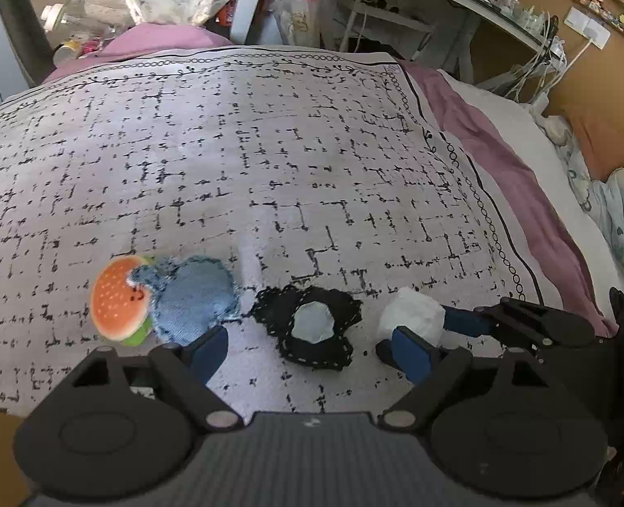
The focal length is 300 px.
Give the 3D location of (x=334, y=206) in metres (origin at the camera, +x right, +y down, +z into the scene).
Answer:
(0.019, -0.041, 0.264)

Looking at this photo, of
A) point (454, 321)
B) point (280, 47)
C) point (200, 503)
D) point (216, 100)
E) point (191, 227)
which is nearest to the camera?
point (200, 503)

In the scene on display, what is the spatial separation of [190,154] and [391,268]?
8.54 inches

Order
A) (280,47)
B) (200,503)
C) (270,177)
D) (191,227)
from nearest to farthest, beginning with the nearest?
(200,503), (191,227), (270,177), (280,47)

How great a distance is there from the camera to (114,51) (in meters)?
0.382

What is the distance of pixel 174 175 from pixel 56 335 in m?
0.177

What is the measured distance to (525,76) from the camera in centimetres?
64.4

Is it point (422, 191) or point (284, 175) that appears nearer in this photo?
point (284, 175)

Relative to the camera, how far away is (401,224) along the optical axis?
271mm

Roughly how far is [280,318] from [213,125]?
228mm

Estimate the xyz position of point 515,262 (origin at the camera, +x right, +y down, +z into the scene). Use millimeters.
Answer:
(240, 10, 299)

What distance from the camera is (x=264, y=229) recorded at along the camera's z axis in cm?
23.6

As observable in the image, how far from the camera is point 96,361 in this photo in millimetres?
72

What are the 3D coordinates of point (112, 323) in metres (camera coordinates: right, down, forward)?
(-0.125, 0.044, 0.156)

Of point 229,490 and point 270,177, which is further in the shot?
point 270,177

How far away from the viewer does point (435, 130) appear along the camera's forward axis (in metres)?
0.404

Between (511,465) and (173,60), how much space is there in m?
0.534

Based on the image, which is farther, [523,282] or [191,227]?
[523,282]

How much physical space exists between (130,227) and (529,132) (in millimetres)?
798

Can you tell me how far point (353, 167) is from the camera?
0.980ft

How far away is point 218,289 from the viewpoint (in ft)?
0.614

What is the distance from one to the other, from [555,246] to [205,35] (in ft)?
2.270

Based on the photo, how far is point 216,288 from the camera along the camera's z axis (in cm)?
18.6
